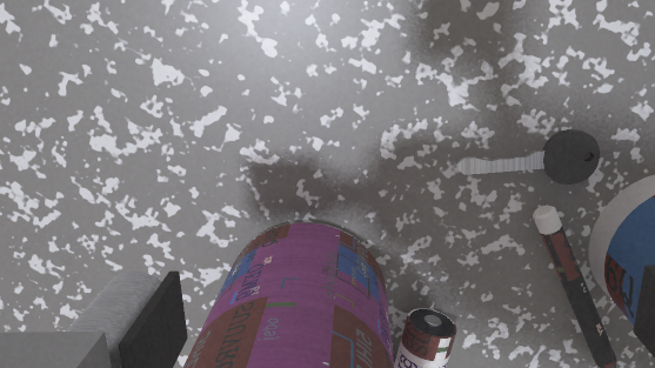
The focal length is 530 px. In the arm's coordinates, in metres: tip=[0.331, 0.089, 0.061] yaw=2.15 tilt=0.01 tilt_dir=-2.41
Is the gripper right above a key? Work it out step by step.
Key: at (550, 159)
Going straight down, the gripper lands at: (384, 155)
Offset right in the picture: about 0.065 m
Offset up in the picture: about -0.002 m
Picture right, in the arm's axes = (cos(yaw), sin(yaw)) = (cos(2.15), sin(2.15)) = (-0.547, 0.837)
Picture up, in the arm's axes = (-sin(yaw), cos(yaw)) = (-0.837, -0.547)
Move = offset right * picture right + offset up * picture up = 0.065 * (-0.547, 0.837) + (-0.002) * (-0.837, -0.547) = (-0.034, 0.055) m
New position = tip + move = (0.331, 0.089) + (-0.034, 0.055) = (0.297, 0.144) m
Distance to move = sqrt((-0.034)^2 + 0.055^2) = 0.065 m
Lined up (within 0.02 m)? 0.065 >= 0.02, so no
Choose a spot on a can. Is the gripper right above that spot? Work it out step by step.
Can: at (289, 359)
Going straight down, the gripper lands at: (384, 155)
Offset right in the picture: about -0.028 m
Offset up in the picture: about -0.026 m
Picture right, in the arm's axes = (cos(yaw), sin(yaw)) = (cos(2.15), sin(2.15)) = (-0.547, 0.837)
Picture up, in the arm's axes = (-sin(yaw), cos(yaw)) = (-0.837, -0.547)
Move = offset right * picture right + offset up * picture up = -0.028 * (-0.547, 0.837) + (-0.026) * (-0.837, -0.547) = (0.037, -0.009) m
New position = tip + move = (0.331, 0.089) + (0.037, -0.009) = (0.368, 0.080) m
Distance to move = sqrt(0.037^2 + (-0.009)^2) = 0.038 m
Lined up (within 0.02 m)? 0.038 >= 0.02, so no
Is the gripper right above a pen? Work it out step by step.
Pen: at (576, 289)
Going straight down, the gripper lands at: (384, 155)
Offset right in the picture: about 0.077 m
Offset up in the picture: about -0.055 m
Picture right, in the arm's axes = (cos(yaw), sin(yaw)) = (cos(2.15), sin(2.15)) = (-0.547, 0.837)
Picture up, in the arm's axes = (-sin(yaw), cos(yaw)) = (-0.837, -0.547)
Move = offset right * picture right + offset up * picture up = 0.077 * (-0.547, 0.837) + (-0.055) * (-0.837, -0.547) = (0.004, 0.095) m
New position = tip + move = (0.331, 0.089) + (0.004, 0.095) = (0.335, 0.184) m
Distance to move = sqrt(0.004^2 + 0.095^2) = 0.095 m
Lined up (within 0.02 m)? 0.095 >= 0.02, so no
